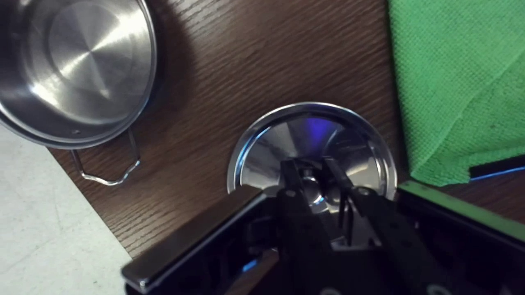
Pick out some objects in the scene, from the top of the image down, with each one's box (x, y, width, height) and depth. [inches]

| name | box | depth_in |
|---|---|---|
| green cloth | [390, 0, 135, 186] | 6.1 |
| stainless steel pot | [0, 0, 157, 185] | 6.9 |

